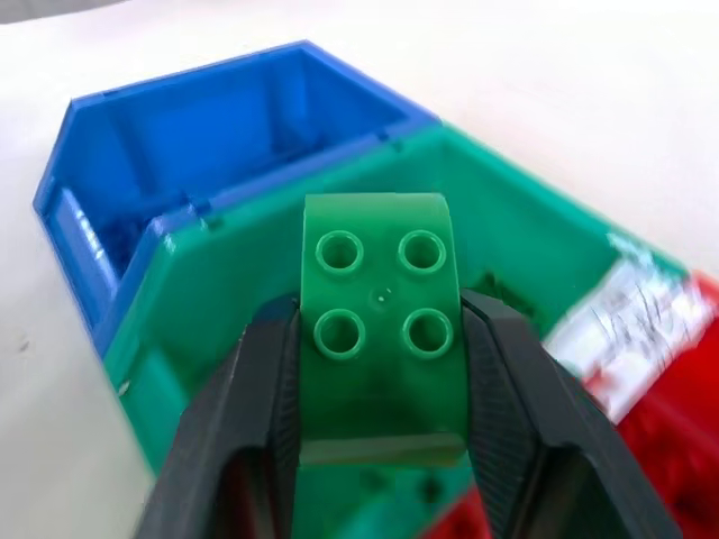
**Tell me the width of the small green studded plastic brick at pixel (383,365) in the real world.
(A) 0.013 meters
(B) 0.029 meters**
(B)

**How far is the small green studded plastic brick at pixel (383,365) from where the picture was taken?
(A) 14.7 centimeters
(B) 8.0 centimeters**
(B)

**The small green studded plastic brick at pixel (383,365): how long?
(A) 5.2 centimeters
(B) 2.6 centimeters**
(A)

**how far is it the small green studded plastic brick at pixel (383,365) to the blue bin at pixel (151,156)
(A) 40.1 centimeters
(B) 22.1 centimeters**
(B)

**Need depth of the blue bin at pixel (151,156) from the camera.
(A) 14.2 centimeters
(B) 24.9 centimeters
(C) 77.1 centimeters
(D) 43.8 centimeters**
(B)

